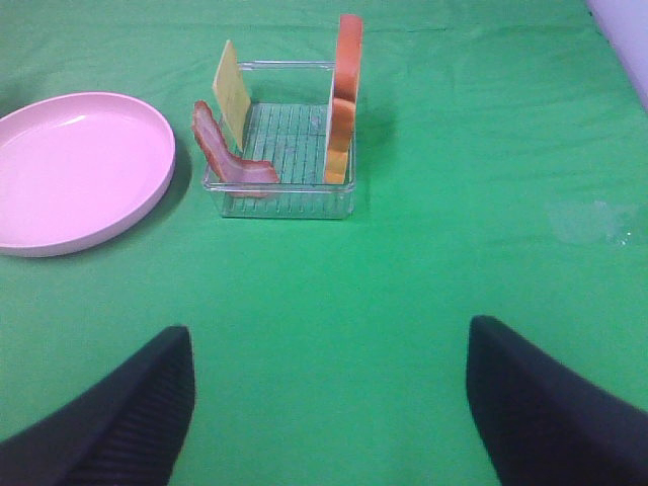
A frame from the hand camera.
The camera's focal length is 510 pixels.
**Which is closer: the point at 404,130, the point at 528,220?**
The point at 528,220.

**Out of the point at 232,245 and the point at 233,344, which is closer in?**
The point at 233,344.

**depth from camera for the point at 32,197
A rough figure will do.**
48 centimetres.

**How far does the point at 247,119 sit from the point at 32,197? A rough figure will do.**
23 centimetres.

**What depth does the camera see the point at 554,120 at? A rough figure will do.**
56 centimetres.

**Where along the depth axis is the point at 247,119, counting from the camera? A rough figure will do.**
57 centimetres.

